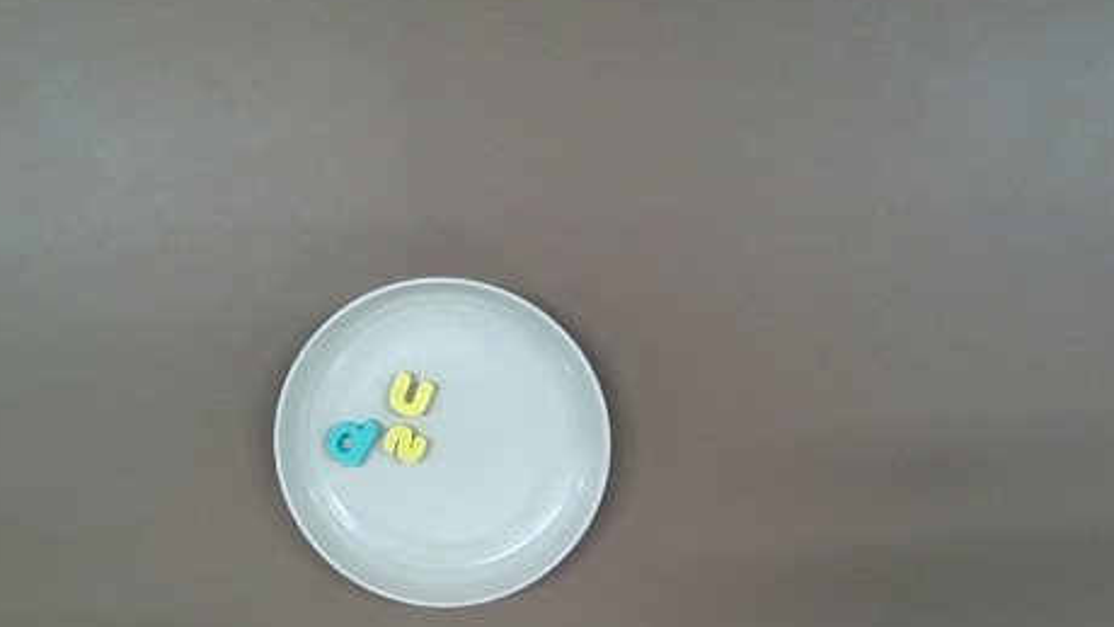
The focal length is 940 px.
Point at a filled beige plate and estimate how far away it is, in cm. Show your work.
Position in the image: (495, 543)
Edges: (274, 443), (611, 443)
Size in the image = 611 - 274 = 337 px
Actual size: about 19.9 cm
Distance = focal length * actual size / size in the image = 940 * 19.9 / 337 = 55.5 cm
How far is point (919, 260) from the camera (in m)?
0.563
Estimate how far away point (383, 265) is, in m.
0.561
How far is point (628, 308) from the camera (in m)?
0.567
